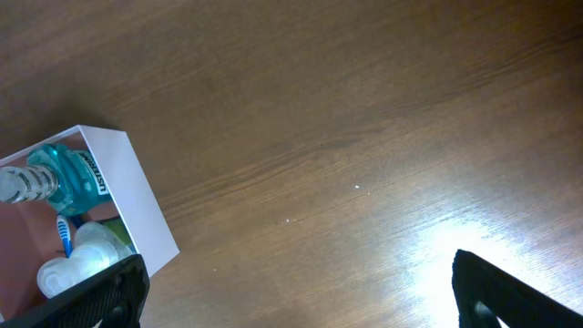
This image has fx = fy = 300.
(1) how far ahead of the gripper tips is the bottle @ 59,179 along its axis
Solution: 7.1 inches.
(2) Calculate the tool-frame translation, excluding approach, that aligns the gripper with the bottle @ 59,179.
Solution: 8.8 inches left and 2.4 inches down.
